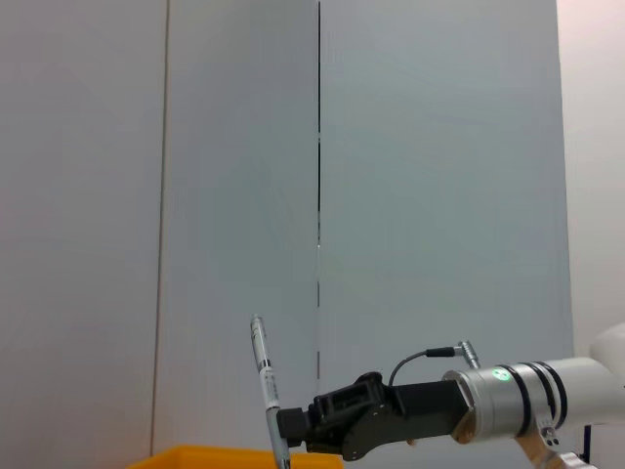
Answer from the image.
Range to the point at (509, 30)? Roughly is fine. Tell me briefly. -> The depth is 96 cm.
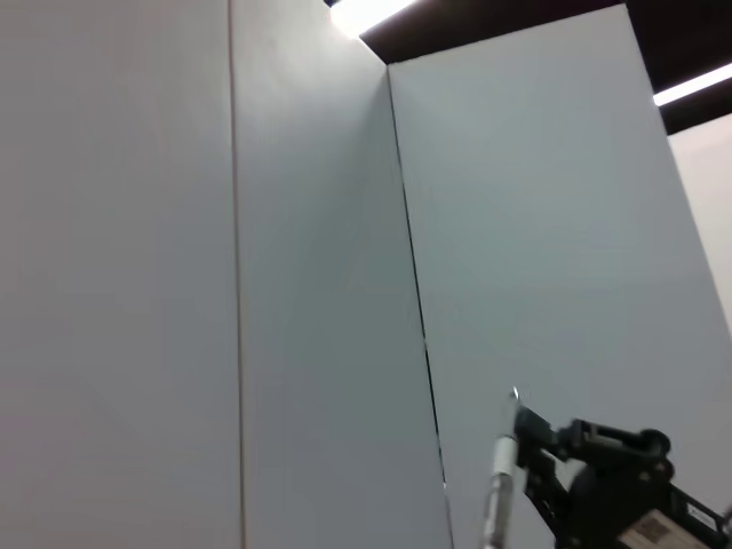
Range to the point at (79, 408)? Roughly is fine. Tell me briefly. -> The depth is 50 cm.
